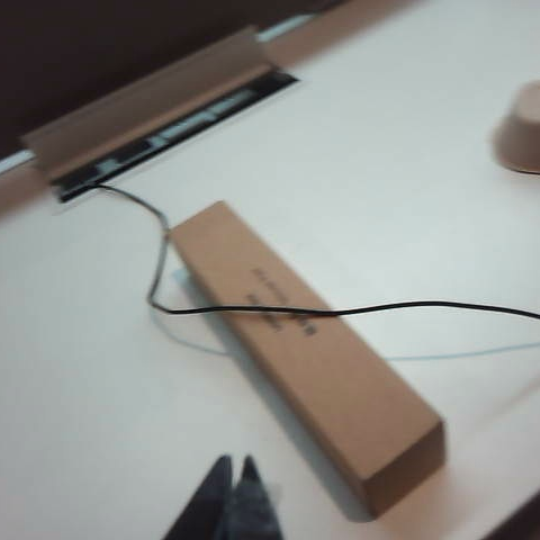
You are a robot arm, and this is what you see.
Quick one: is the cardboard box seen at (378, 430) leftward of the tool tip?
Nope.
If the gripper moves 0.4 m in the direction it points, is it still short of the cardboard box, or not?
Nope.
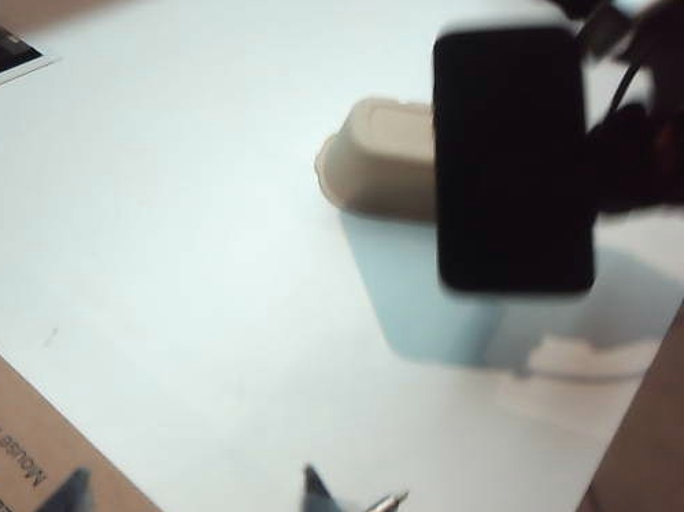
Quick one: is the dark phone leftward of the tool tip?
Nope.
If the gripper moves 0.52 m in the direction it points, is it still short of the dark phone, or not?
Nope.
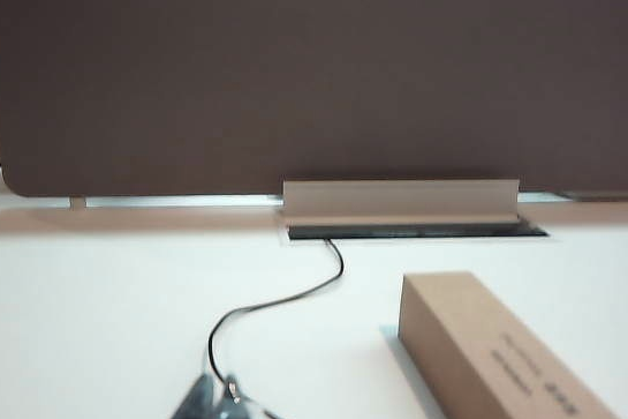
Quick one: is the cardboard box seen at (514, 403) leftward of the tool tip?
Nope.
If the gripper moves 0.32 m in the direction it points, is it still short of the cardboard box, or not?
Nope.
